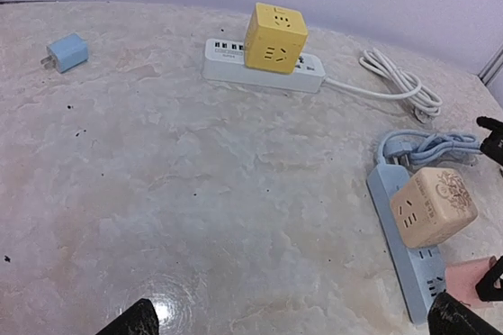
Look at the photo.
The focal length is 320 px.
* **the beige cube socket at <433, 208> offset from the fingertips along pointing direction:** 14.0 centimeters
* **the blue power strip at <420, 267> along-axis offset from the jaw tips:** 13.4 centimeters
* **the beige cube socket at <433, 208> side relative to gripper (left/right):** right
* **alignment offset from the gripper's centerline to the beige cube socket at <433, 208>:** right 12.0 centimeters, down 5.8 centimeters
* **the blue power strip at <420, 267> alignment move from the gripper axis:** right 12.3 centimeters, down 12.3 centimeters
